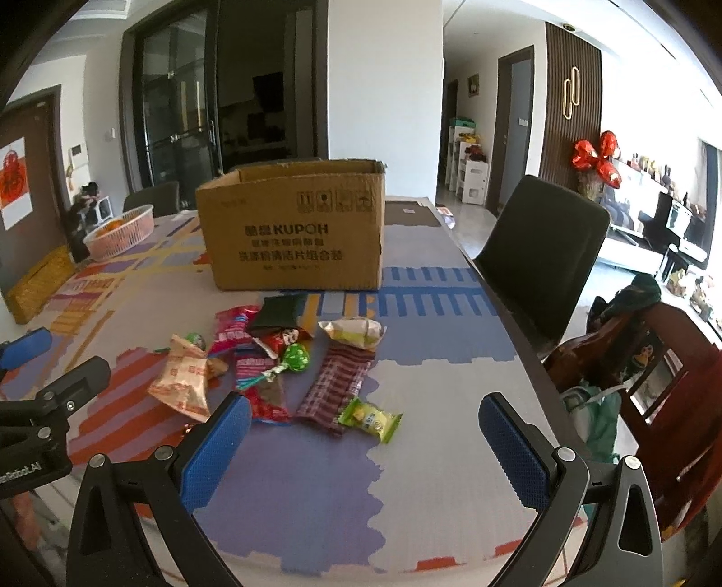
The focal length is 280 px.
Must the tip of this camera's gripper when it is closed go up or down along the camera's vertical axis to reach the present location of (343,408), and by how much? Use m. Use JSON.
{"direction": "down", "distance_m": 0.042}

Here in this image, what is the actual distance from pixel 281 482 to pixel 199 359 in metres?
0.131

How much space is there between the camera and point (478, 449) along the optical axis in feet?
0.618

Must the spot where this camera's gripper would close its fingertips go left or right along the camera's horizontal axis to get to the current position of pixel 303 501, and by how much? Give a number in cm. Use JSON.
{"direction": "left", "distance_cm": 4.4}

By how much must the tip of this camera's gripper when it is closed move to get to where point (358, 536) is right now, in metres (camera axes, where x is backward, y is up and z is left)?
(-0.007, -0.109, 0.005)

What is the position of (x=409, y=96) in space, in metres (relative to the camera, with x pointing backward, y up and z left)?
(-1.107, 1.100, -0.225)

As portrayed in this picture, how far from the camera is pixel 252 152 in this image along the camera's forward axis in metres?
2.949

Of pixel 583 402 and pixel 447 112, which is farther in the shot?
pixel 447 112

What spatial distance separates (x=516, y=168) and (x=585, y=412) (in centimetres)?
340.4

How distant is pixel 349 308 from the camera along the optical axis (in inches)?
13.12

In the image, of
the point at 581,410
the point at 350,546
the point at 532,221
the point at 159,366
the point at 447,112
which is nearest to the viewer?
the point at 350,546

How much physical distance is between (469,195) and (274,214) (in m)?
3.607

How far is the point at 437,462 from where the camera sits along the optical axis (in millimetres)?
183

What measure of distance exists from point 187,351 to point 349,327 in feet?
0.514

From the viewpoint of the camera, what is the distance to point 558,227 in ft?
1.842

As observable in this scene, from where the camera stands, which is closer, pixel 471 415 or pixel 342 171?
pixel 471 415

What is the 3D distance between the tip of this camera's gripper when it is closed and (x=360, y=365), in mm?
123

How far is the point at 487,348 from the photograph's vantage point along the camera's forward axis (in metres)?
0.277

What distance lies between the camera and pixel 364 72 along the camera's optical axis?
1.026 meters

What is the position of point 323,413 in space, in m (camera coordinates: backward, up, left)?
(-0.211, -0.082, 0.034)

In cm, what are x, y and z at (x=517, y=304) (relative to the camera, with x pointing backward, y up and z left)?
(-69.6, 2.0, -42.5)

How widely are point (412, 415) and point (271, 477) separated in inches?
4.85

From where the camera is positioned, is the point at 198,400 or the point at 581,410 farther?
the point at 581,410

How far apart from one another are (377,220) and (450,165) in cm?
415.8

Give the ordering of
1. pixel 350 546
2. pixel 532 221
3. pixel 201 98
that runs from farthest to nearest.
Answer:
pixel 201 98, pixel 532 221, pixel 350 546

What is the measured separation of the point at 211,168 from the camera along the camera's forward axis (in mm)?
1435

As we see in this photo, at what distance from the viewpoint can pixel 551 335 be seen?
58.4cm
